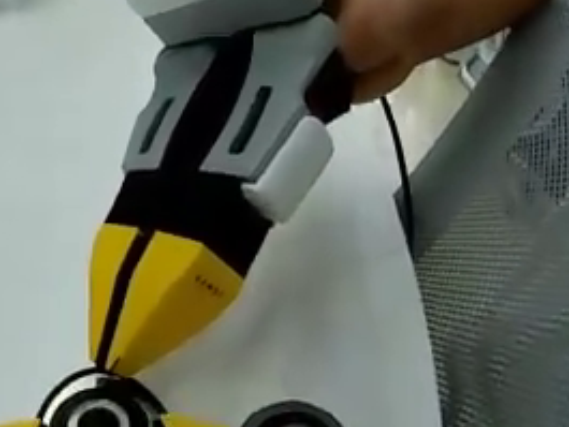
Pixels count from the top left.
real distance pixel (63, 1) to pixel (24, 260) - 27 inches
range pixel (31, 363) to pixel (469, 104) - 12 inches
pixel (63, 1) depth - 27 inches
larger camera distance pixel (284, 138) or pixel (376, 258) - Pixel (376, 258)
real distance pixel (284, 138) to pixel (376, 258) - 5 inches
